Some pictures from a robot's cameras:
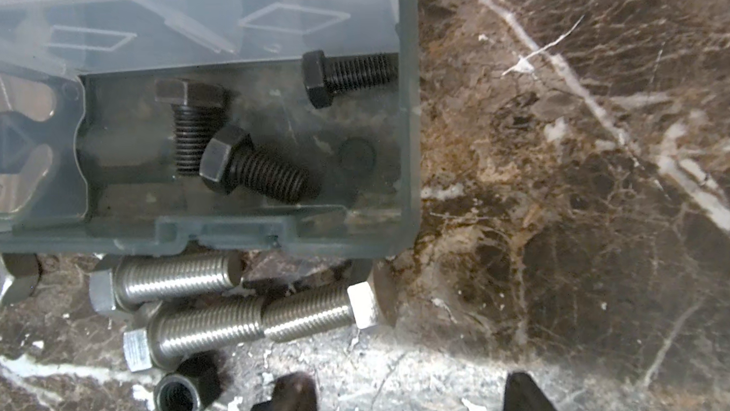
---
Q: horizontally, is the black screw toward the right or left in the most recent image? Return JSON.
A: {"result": "left"}
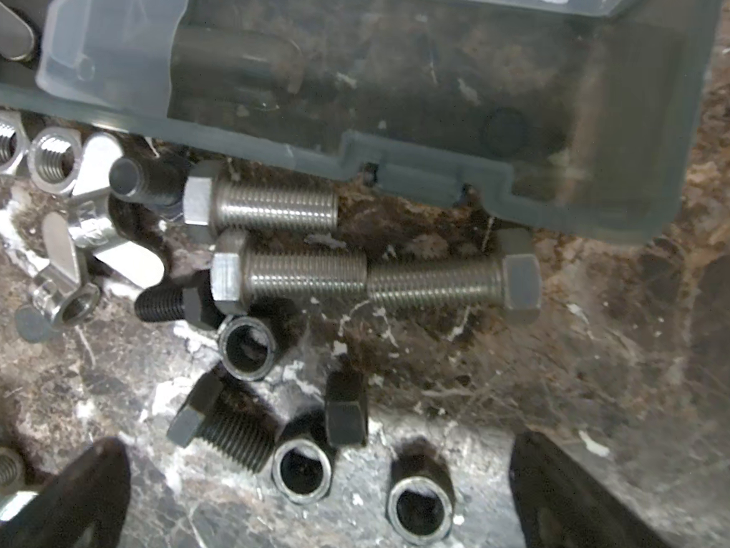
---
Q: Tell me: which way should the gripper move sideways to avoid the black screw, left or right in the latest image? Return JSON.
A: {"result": "right"}
